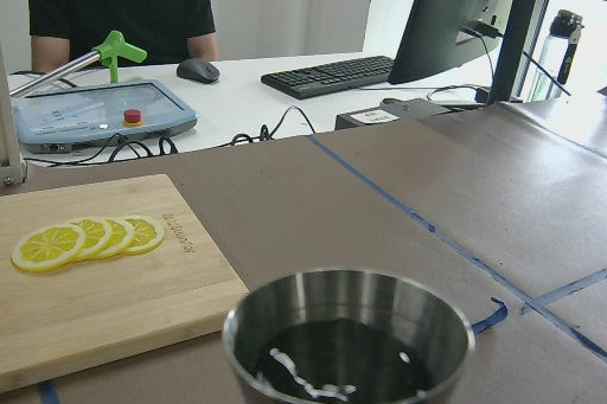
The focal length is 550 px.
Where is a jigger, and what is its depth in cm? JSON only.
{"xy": [346, 357], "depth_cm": 14.8}
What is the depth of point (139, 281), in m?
0.445
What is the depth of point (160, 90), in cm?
109.2
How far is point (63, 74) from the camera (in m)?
1.018
